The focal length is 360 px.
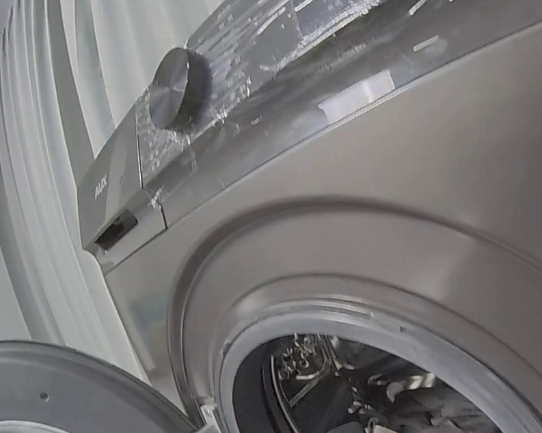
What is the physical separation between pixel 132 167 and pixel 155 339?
196 mm

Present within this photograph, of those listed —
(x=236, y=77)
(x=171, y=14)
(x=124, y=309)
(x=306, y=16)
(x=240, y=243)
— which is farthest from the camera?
(x=171, y=14)

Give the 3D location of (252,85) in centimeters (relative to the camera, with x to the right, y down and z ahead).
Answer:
(-1.2, -7.5, 20.3)

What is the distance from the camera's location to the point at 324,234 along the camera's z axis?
212 millimetres

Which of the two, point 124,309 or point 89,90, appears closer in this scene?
point 124,309

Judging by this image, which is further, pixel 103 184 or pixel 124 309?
pixel 124 309

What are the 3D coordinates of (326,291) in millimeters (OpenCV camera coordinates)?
(35, 48, 225)

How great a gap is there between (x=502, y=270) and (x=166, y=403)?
36.9 centimetres

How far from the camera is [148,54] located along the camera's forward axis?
118.5cm

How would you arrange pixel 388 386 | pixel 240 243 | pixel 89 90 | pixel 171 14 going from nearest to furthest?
pixel 240 243 < pixel 388 386 < pixel 171 14 < pixel 89 90

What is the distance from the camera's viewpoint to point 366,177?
17.7cm

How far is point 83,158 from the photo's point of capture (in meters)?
1.399

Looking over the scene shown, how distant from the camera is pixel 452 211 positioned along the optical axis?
15.1 centimetres

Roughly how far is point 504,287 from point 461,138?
0.249 feet

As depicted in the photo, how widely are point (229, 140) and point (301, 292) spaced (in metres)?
0.112

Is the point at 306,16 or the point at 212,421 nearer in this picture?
the point at 306,16

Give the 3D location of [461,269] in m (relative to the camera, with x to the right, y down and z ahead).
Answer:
(0.094, 0.026, 0.159)

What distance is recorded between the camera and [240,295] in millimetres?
285

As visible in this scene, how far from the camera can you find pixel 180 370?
0.385m

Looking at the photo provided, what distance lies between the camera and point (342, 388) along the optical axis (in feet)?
1.821

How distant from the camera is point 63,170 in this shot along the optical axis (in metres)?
1.493

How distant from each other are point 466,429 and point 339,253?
29.7 centimetres

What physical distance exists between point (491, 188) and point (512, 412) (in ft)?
0.416
